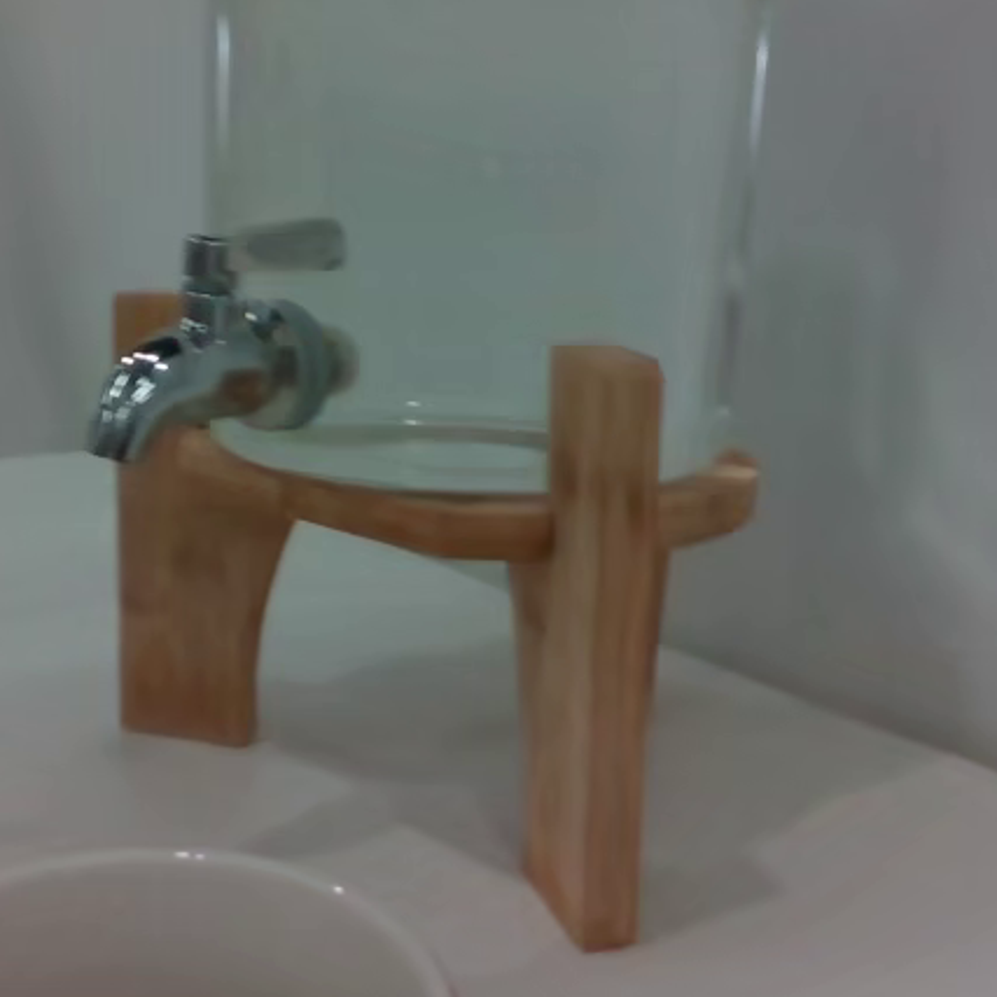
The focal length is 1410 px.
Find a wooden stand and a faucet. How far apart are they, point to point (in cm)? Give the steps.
Wooden stand: at (206, 517), depth ~ 43.4 cm
Faucet: at (253, 363), depth ~ 34.8 cm
Offset across the image ~ 4.7 cm
Depth offset = 43.4 - 34.8 = 8.6 cm
Total distance = sqrt(offset across the image**2 + depth offset**2) = sqrt(4.7**2 + 8.6**2) = 9.8 cm
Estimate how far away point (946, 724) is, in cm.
46.9
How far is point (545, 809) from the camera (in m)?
0.358
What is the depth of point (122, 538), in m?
0.448
